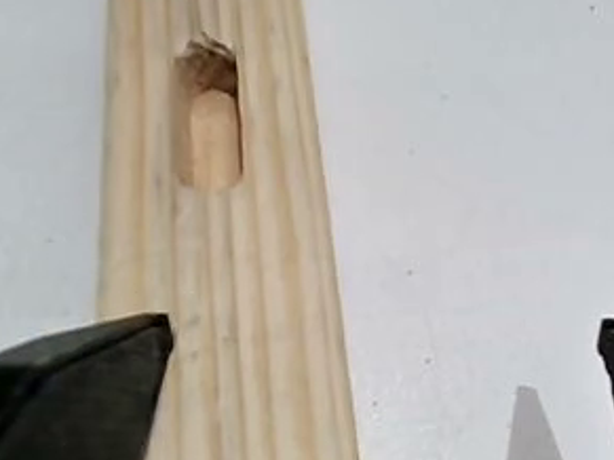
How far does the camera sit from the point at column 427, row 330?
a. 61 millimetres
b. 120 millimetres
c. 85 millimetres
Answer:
b.
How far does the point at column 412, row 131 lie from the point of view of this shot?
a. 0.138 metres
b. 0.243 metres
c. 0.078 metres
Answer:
a.
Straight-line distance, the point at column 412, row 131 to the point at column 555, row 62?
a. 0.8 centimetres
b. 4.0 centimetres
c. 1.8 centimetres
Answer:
b.
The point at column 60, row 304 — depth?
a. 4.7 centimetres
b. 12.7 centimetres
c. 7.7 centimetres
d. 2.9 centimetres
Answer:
b.
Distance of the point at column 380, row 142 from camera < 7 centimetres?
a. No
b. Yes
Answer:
a.
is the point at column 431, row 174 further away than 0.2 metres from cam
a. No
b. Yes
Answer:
a.
